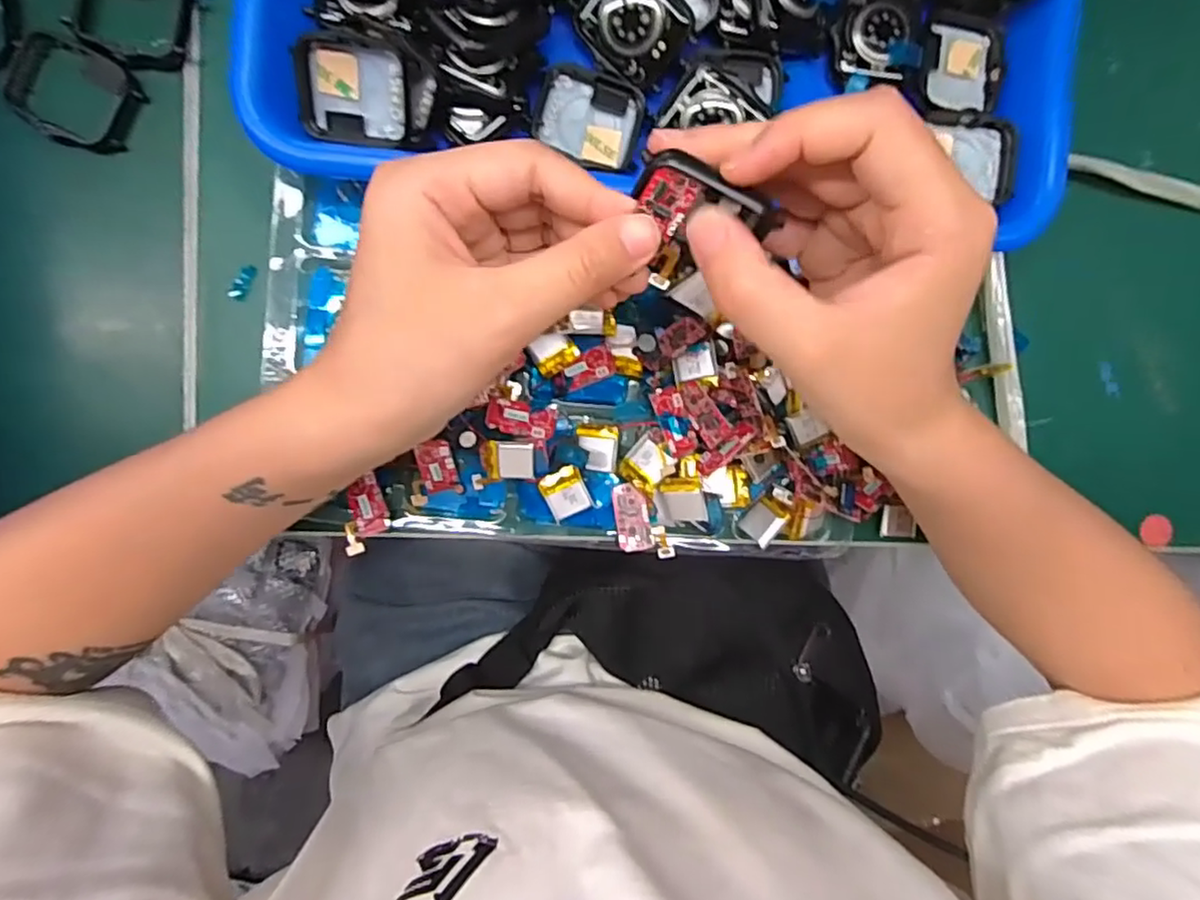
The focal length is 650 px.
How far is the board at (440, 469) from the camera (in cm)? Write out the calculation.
Edges: (429, 440), (443, 491)
Real size ≈ 2.3 cm
Size in pixels = √((443 - 429)² + (491 - 440)²) = 53 px
Distance = focal length × real size / size in pixels = 650 × 2.3 / 53 = 28.2 cm
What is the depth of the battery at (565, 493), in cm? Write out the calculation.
Edges: (555, 472), (574, 515)
Real size ≈ 2.1 cm
Size in pixels = √((574 - 555)² + (515 - 472)²) = 47 px
Distance = focal length × real size / size in pixels = 650 × 2.1 / 47 = 29.0 cm
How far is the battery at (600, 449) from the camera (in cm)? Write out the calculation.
Edges: (597, 425), (597, 472)
Real size ≈ 2.0 cm
Size in pixels = 472 - 425 = 47 px
Distance = focal length × real size / size in pixels = 650 × 2.0 / 47 = 27.7 cm
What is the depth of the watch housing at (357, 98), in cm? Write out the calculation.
Edges: (297, 89), (407, 89)
Real size ≈ 4.2 cm
Size in pixels = 407 - 297 = 110 px
Distance = focal length × real size / size in pixels = 650 × 4.2 / 110 = 24.8 cm
